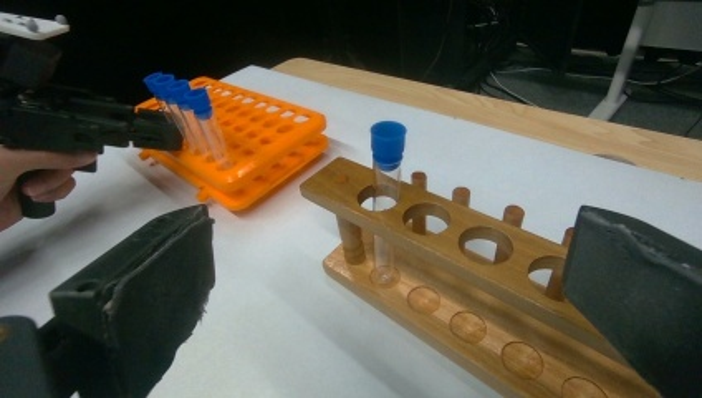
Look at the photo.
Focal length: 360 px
**Question:** When you look at this picture and think about how far things are from the camera, which would you say is nearer, the orange rack or the blue-capped test tube at (x=196, y=95)?
A. the blue-capped test tube
B. the orange rack
**Answer:** A.

**Question:** Along whichever side is longest, how long is the blue cap at (x=388, y=131)?
A. 38 millimetres
B. 22 millimetres
**Answer:** B.

**Question:** What's the z-distance of the blue cap at (x=388, y=131) from the camera?
A. 329 millimetres
B. 41 millimetres
C. 82 millimetres
D. 164 millimetres
**Answer:** D.

**Question:** How wide is the blue cap at (x=388, y=131) from the gripper's point of view?
**Answer:** 14 millimetres

